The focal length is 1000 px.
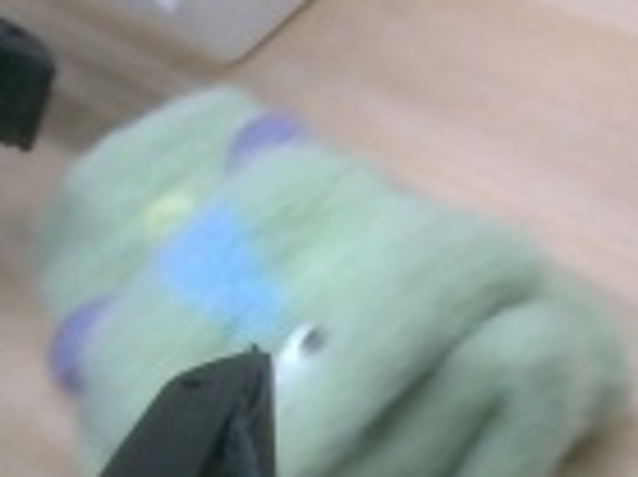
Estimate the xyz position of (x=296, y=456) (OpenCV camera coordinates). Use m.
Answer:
(-0.003, 0.030, 0.137)

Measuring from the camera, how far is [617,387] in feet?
0.551

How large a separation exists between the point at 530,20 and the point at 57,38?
144 millimetres

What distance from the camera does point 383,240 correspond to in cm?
15.2

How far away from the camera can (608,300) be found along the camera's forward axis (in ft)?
0.612

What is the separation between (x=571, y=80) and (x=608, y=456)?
0.316 ft

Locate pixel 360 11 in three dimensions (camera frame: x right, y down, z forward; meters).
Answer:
(0.012, -0.059, 0.271)

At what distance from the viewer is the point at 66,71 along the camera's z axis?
11.80 inches

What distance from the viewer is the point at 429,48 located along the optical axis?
25.2 cm

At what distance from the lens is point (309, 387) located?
0.467 ft

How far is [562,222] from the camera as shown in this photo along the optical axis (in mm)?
202

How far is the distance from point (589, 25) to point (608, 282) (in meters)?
0.076

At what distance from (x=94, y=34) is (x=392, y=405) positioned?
0.644 feet

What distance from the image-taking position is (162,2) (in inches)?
10.31

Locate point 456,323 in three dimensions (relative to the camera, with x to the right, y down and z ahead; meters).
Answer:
(0.020, 0.013, 0.145)

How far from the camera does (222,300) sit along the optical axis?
0.154 metres

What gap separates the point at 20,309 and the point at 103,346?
86 mm
